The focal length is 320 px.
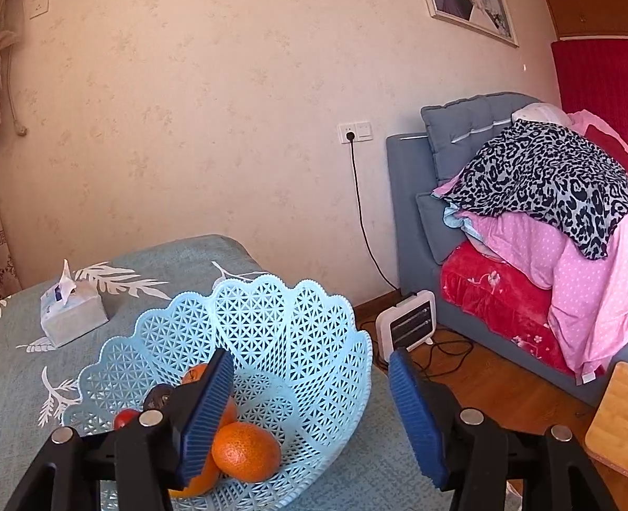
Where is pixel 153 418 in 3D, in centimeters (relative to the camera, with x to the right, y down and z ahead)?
(-4.1, 4.1, 6.8)

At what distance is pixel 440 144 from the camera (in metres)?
1.342

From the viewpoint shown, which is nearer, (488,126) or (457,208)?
(457,208)

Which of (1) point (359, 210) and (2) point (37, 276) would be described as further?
(1) point (359, 210)

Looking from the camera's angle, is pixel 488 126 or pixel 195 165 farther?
pixel 488 126

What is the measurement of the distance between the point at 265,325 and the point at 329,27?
4.827 ft

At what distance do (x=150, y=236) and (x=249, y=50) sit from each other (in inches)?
33.18

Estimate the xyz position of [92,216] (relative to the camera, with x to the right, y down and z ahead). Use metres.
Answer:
(-0.820, -0.158, 0.987)

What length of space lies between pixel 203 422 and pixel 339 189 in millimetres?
1399

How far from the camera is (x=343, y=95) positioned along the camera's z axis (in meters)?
1.330

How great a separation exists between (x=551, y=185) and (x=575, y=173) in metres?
0.112

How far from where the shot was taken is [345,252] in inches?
59.63

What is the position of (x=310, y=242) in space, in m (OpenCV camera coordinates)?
(-0.017, -0.055, 1.420)

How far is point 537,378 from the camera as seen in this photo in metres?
0.970

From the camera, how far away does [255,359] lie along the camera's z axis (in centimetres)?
25.3

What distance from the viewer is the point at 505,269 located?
1.085 meters

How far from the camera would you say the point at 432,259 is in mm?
1427

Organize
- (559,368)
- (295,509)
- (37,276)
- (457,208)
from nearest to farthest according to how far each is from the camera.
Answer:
(295,509) < (559,368) < (37,276) < (457,208)

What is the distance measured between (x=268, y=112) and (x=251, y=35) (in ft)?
1.189

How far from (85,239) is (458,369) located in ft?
5.073

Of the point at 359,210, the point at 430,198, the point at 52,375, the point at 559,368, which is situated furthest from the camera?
the point at 359,210

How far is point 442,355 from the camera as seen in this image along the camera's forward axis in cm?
125.2

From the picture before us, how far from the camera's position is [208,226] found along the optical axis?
120.5 cm
